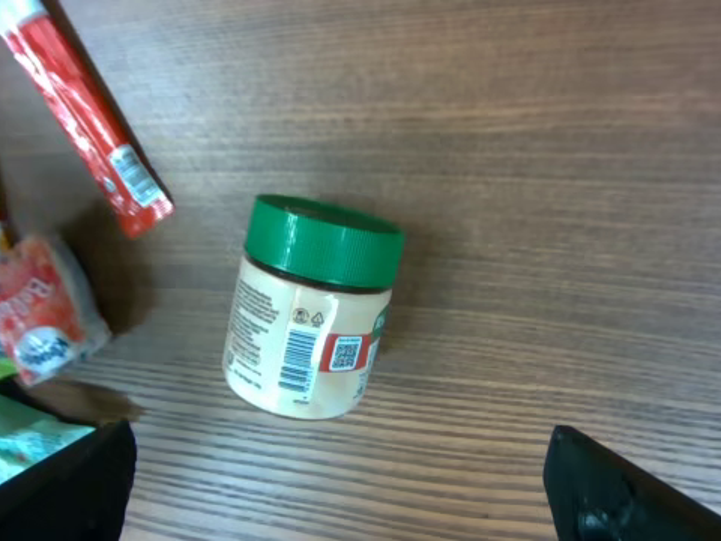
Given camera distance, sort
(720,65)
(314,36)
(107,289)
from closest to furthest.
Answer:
1. (720,65)
2. (314,36)
3. (107,289)

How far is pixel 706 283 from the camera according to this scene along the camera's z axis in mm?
213

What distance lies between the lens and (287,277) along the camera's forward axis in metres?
0.18

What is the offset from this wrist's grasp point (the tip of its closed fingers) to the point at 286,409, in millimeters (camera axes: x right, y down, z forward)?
(-26, 21, 100)

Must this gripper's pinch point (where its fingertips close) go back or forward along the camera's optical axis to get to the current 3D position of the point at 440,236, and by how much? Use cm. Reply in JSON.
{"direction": "forward", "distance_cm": 14.0}

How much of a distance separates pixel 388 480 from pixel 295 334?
12.3 cm

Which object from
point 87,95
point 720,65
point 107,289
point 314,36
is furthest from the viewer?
point 107,289

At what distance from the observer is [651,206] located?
0.697 ft

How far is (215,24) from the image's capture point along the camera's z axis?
243 millimetres

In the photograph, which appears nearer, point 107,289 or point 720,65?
point 720,65

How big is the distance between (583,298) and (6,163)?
1.094 ft

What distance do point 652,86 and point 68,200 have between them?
0.31 meters

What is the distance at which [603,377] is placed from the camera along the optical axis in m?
0.23

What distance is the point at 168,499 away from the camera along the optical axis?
0.984 feet

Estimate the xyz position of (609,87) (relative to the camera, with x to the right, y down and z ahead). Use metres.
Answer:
(0.105, -0.077, 0.209)

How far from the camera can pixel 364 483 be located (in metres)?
0.27

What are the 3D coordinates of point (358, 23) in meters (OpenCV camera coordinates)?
(-0.001, -0.116, 0.227)

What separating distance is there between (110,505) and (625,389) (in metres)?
0.22

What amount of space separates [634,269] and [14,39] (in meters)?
0.33

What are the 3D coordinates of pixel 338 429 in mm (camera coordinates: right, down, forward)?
(-12, 86, 264)

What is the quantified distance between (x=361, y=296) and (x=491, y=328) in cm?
8.0

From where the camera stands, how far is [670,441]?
226 mm

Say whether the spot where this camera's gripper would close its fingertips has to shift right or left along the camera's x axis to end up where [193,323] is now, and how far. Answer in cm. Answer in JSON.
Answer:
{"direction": "left", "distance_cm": 9.1}

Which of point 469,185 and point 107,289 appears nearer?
point 469,185

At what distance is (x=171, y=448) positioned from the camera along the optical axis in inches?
11.53

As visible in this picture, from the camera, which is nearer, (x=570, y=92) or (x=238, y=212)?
(x=570, y=92)

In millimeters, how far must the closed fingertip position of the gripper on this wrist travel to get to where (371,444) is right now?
176
